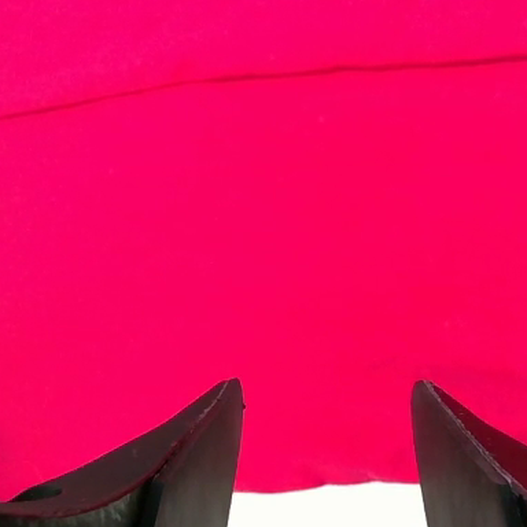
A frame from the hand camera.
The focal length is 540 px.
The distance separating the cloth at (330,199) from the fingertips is 116 mm.
